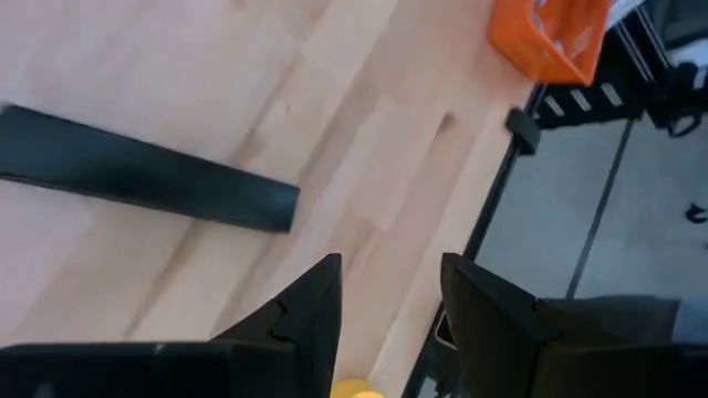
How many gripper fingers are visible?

Two gripper fingers are visible.

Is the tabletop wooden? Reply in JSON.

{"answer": "yes"}

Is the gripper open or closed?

It's open

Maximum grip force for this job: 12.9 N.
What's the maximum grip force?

12.9 N

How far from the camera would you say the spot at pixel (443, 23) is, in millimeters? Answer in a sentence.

The picture puts the spot at pixel (443, 23) at a depth of 335 millimeters.

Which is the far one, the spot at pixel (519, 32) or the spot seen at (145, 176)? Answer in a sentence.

Depth comparison of the spot at pixel (519, 32) and the spot seen at (145, 176): the farther is the spot at pixel (519, 32).

